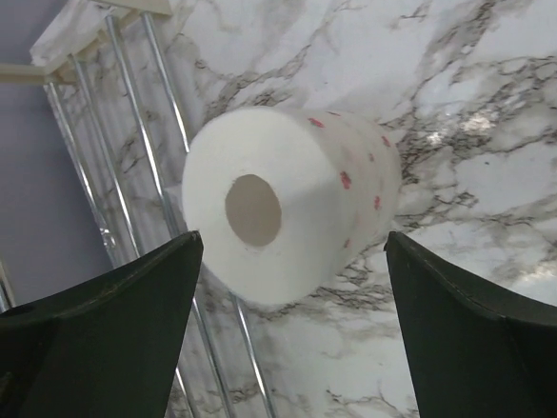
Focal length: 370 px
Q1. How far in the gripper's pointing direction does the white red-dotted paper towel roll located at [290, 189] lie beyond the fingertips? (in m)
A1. 0.038 m

